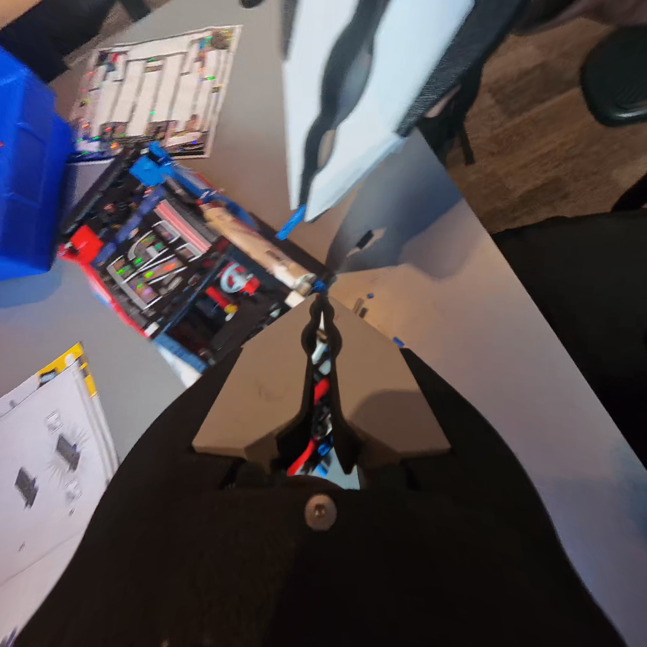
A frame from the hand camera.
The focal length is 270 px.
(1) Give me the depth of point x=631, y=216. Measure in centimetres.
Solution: Approximately 25.7 cm
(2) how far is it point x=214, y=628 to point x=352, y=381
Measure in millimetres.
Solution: Approximately 56 mm
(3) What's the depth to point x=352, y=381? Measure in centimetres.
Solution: Approximately 8.2 cm
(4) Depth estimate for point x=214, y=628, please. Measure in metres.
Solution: Approximately 0.038 m
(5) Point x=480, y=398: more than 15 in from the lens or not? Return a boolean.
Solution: False
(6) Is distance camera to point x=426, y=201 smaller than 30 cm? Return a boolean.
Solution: True
